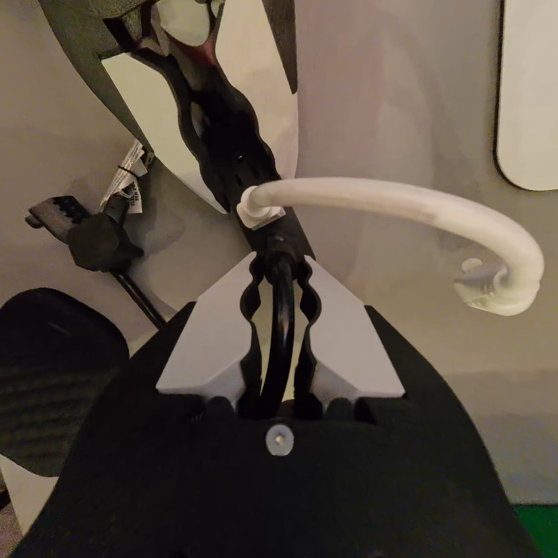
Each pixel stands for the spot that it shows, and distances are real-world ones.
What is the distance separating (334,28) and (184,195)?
0.157 m

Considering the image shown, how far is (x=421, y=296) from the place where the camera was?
0.181 m

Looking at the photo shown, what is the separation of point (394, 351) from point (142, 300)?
0.666 feet

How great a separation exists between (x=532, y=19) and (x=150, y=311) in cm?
33.3

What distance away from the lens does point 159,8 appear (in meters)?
0.106

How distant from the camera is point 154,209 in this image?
195mm

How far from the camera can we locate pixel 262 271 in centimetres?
13.2

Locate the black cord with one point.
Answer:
[279,341]

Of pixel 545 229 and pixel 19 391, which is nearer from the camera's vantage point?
pixel 545 229

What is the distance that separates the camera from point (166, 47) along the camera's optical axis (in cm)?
15.1

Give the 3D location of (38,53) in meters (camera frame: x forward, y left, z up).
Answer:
(0.186, 0.192, 0.179)

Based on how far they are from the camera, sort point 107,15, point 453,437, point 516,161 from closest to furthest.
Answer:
1. point 453,437
2. point 107,15
3. point 516,161

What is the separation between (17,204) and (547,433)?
48.5cm

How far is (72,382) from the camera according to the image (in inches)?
8.17

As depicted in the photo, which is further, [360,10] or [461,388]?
[461,388]

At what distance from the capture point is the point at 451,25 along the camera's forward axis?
0.151 metres

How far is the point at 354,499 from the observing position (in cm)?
4.2

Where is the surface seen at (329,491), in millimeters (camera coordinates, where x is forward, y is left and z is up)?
(43, -9, -39)
